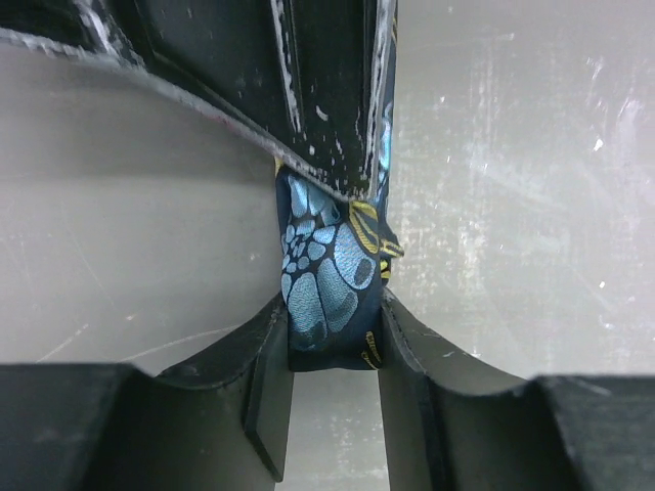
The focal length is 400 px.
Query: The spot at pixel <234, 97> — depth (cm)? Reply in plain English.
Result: 10.5 cm, roughly.
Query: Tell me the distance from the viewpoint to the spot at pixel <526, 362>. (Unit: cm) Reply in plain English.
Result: Close to 16.1 cm.
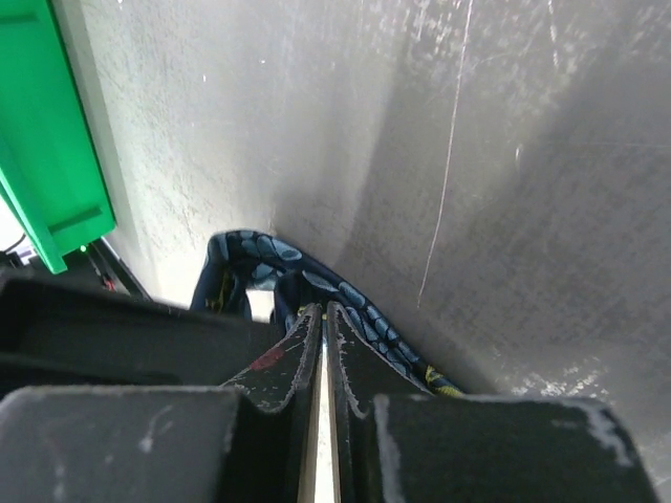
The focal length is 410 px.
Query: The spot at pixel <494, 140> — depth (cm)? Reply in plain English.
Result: 8.1 cm, roughly.
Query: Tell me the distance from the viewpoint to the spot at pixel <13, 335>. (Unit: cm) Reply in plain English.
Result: Close to 10.9 cm.
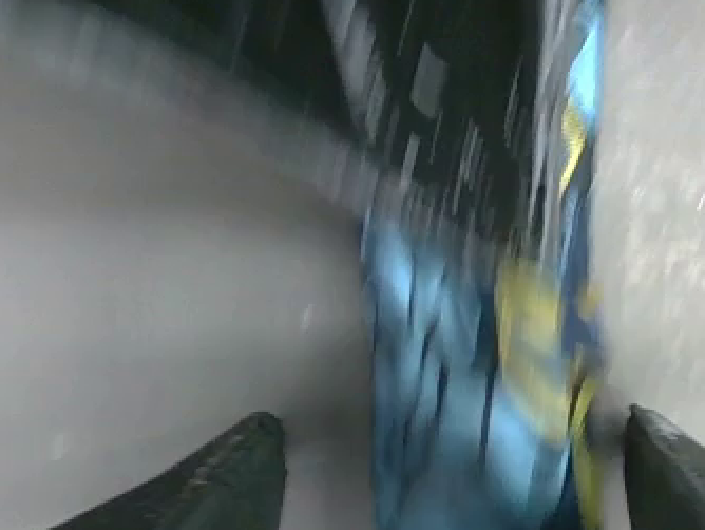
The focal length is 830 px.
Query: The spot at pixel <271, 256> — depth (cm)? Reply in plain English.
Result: 15.0 cm, roughly.
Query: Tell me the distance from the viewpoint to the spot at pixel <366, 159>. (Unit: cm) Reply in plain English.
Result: Close to 10.5 cm.
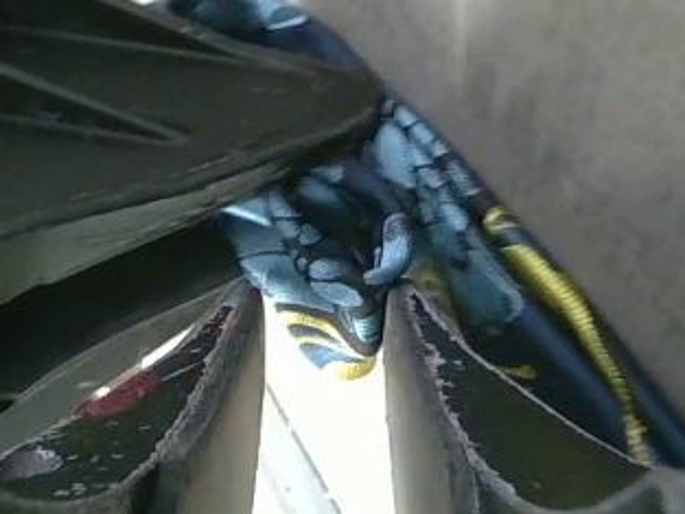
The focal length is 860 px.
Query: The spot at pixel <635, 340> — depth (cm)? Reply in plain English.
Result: 11.7 cm, roughly.
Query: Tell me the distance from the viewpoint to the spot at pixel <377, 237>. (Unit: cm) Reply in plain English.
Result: Close to 14.5 cm.
